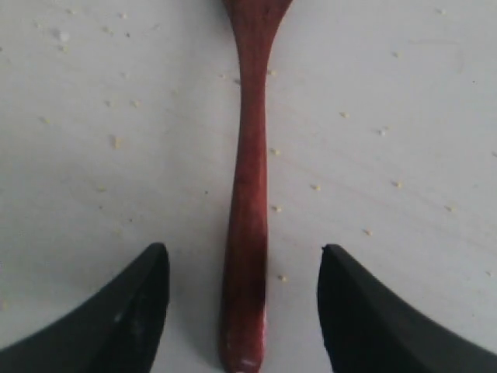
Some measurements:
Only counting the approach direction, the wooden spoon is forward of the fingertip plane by 2.0 inches.
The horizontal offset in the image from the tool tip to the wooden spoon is 0.2 inches to the right.
